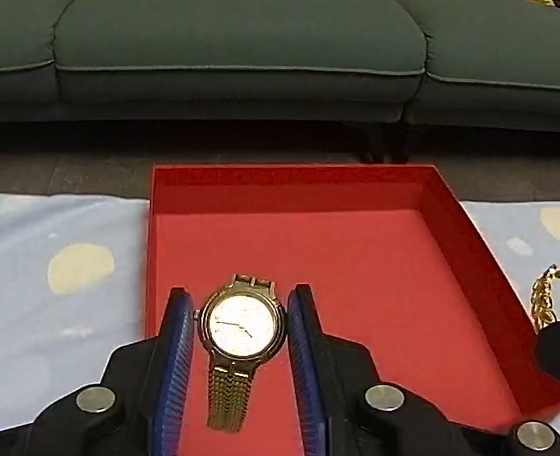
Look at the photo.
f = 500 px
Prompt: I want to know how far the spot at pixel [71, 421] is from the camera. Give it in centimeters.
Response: 7.0 cm

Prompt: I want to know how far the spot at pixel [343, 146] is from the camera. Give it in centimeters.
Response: 123.6 cm

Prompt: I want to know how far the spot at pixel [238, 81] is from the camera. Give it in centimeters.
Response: 86.2 cm

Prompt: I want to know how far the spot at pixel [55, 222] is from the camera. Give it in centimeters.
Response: 38.2 cm

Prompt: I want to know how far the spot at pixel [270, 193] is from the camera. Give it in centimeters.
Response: 41.3 cm

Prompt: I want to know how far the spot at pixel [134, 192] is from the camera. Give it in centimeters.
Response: 102.7 cm

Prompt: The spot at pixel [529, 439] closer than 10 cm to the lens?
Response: Yes

